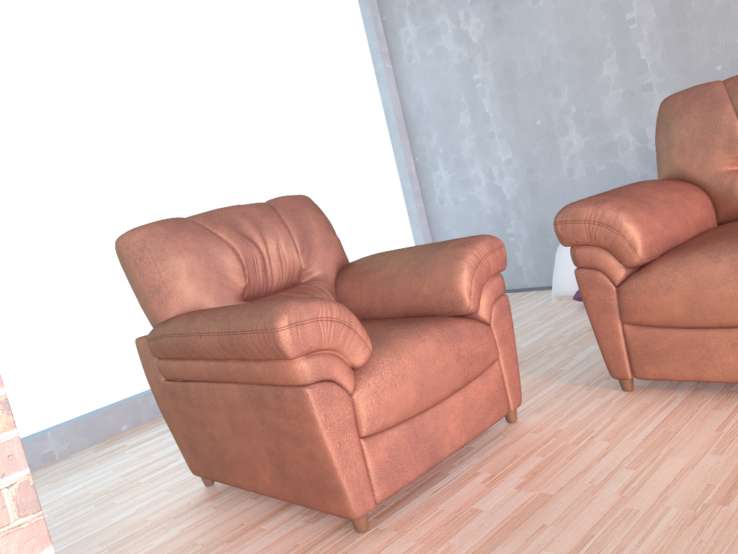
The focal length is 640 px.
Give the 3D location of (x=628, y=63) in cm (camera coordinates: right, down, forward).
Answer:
(144, -118, 353)

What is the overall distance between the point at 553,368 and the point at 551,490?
1.01 meters

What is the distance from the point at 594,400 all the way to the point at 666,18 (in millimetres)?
2292

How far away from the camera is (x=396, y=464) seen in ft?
5.52

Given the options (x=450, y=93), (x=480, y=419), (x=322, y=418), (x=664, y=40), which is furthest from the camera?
(x=450, y=93)

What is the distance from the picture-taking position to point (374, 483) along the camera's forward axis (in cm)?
163

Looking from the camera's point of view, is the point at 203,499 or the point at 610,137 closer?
the point at 203,499

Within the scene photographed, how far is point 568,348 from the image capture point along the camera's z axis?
2.78 metres

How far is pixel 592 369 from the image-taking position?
95.9 inches

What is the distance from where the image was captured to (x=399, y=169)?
4807 mm

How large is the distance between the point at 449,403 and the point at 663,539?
0.68 metres

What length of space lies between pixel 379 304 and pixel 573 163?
88.2 inches

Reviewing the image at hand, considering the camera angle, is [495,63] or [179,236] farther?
[495,63]

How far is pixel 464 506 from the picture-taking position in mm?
1632

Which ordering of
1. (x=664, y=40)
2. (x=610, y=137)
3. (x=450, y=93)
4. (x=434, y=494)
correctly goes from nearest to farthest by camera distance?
(x=434, y=494), (x=664, y=40), (x=610, y=137), (x=450, y=93)

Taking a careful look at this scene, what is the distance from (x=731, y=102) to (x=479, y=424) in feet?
5.06

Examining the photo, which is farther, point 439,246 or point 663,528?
point 439,246

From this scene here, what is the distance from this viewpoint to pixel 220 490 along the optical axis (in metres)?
2.13

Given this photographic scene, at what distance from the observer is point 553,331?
10.3 feet

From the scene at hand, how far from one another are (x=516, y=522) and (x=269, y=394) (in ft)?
2.20

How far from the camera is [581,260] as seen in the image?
2.10 metres

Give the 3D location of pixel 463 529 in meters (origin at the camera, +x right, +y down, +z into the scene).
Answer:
(0.23, 0.60, 1.52)

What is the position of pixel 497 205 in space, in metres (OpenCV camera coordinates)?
(0.88, -0.49, 4.37)
